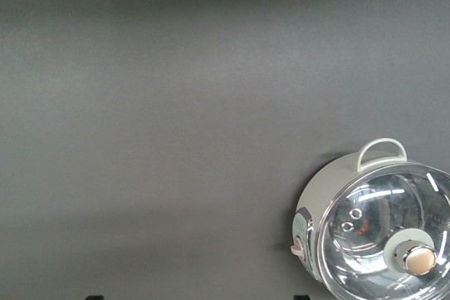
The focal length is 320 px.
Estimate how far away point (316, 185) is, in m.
0.538
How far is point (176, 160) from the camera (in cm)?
57.4
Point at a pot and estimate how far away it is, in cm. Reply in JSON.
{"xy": [400, 254], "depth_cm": 43.2}
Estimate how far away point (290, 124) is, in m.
0.561
